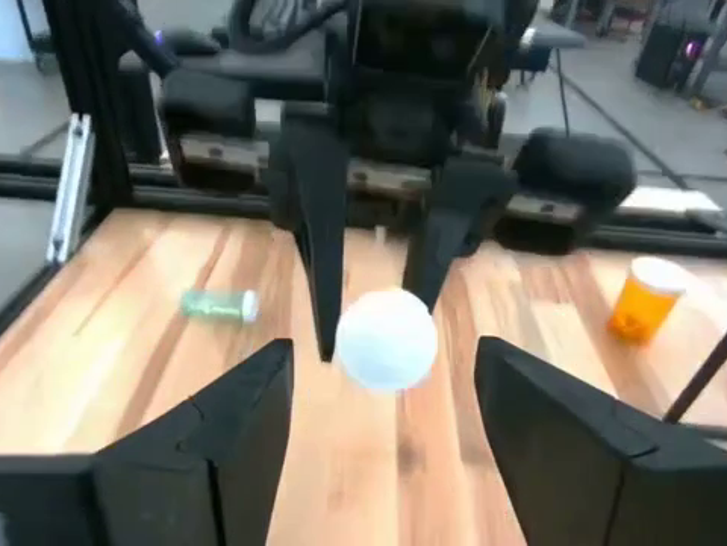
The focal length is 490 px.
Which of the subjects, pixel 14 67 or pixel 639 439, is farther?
pixel 14 67

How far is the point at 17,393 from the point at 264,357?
1.144 ft

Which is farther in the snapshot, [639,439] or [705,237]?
[705,237]

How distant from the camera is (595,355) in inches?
16.81

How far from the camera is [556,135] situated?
7.57 inches

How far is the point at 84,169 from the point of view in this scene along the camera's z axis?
0.489 metres

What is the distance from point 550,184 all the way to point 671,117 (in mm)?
4517

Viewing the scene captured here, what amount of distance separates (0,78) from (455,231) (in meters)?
4.503

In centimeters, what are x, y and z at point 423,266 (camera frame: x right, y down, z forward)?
(2.1, -0.2, 17.5)

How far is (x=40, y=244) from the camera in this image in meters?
0.488

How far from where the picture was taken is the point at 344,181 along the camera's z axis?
0.177 metres

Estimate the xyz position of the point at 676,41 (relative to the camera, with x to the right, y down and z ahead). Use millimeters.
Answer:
(2606, -1930, 4166)

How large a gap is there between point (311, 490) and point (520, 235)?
0.201 metres

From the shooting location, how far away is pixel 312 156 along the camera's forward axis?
17.6 cm

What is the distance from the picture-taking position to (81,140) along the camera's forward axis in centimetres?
48.9

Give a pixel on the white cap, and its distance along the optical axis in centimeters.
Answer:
(383, 340), 12.2 centimeters

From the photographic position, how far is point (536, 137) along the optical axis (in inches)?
7.71

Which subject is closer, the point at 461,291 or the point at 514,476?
the point at 514,476
